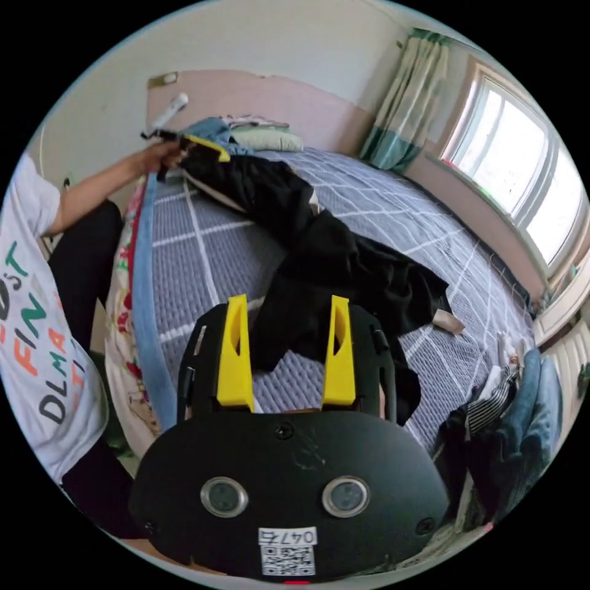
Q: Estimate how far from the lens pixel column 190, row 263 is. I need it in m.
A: ~0.216 meters
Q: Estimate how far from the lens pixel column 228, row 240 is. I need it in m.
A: ~0.258 meters
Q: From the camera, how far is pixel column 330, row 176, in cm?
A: ~57.4 centimeters
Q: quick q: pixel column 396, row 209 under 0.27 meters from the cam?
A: No
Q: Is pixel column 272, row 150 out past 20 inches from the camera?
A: Yes
